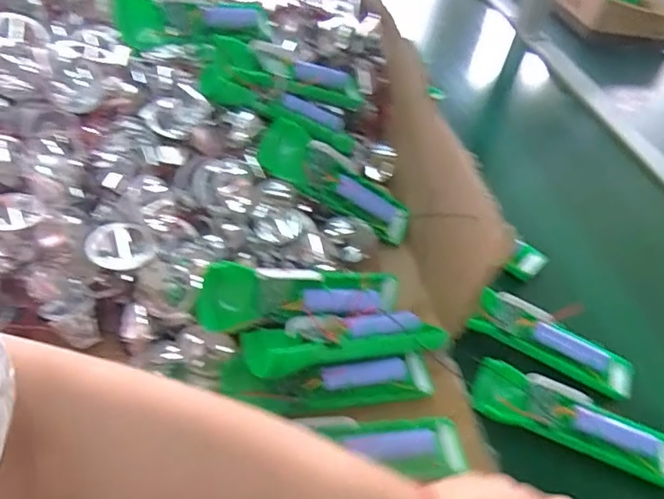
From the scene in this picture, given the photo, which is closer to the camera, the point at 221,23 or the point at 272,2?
the point at 221,23

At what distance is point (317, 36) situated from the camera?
22.88 inches

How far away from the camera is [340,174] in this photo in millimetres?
497

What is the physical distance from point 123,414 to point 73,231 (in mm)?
189

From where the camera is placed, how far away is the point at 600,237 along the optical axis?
4.003 ft

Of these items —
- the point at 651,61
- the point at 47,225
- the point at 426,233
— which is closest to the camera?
the point at 47,225

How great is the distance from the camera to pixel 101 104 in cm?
45.2

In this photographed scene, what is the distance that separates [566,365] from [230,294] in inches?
11.86

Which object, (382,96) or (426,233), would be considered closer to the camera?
(426,233)

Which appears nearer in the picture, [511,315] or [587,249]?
[511,315]

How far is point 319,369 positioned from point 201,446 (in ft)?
0.564

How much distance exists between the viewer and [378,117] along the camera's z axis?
0.592 m

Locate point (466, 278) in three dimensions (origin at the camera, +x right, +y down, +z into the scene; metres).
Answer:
(0.107, 0.024, 0.441)

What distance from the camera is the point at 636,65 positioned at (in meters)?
1.015

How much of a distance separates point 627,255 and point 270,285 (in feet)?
3.477

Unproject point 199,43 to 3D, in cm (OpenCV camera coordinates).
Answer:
(-11.7, -18.1, 49.4)

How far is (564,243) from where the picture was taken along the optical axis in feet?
4.104

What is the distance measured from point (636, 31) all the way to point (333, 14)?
2.229 feet

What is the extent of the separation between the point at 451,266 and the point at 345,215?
11.4 centimetres

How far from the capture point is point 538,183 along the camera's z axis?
1250mm

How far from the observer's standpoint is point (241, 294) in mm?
397

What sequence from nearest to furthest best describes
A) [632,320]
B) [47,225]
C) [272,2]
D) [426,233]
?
1. [47,225]
2. [426,233]
3. [272,2]
4. [632,320]

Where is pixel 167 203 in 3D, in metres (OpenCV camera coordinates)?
(-0.122, -0.034, 0.408)
